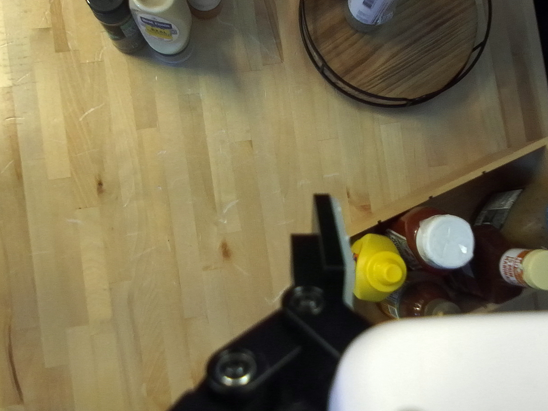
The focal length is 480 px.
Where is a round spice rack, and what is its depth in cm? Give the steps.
Position in the image: (394, 65)
Endpoints: (301, 37), (488, 37)
Size in pixels = 488 − 301 = 187 px
Real size ≈ 24.5 cm
Distance = focal length × real size / size in pixels = 480 × 24.5 / 187 = 62.9 cm
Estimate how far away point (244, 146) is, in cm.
60.5
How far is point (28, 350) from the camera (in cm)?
56.8
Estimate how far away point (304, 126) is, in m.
0.613
